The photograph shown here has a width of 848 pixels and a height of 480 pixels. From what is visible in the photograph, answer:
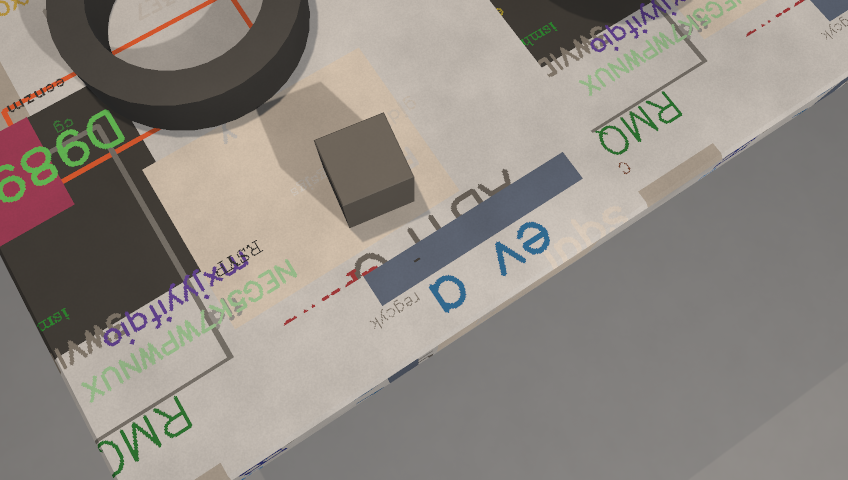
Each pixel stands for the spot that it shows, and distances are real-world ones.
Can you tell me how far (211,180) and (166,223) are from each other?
0.026m

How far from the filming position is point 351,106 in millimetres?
312

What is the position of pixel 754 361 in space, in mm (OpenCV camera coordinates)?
(542, 199, 1157)

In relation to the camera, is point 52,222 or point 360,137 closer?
point 360,137

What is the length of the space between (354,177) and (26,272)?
5.62 inches

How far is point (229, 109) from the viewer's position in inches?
11.79

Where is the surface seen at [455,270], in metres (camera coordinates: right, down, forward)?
(0.013, 0.013, 0.292)

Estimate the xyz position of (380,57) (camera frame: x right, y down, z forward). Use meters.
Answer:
(-0.020, -0.082, 0.318)

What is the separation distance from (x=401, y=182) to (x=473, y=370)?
2.994 feet

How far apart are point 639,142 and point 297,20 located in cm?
15.6

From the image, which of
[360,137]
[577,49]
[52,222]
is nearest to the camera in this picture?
[360,137]

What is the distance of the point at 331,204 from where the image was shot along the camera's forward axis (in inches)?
11.77

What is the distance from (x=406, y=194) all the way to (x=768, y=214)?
44.04 inches

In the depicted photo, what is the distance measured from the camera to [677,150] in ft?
1.008

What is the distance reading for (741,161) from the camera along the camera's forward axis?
125.3 cm

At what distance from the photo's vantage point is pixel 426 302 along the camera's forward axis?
28.8cm

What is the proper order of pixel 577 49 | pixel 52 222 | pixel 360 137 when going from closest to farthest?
pixel 360 137 → pixel 52 222 → pixel 577 49

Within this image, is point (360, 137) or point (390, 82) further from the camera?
point (390, 82)

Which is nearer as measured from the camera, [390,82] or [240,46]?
[240,46]

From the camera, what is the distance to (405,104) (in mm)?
312

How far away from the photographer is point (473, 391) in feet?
3.739

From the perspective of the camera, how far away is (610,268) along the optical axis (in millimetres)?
1198

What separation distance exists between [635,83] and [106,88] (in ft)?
0.740
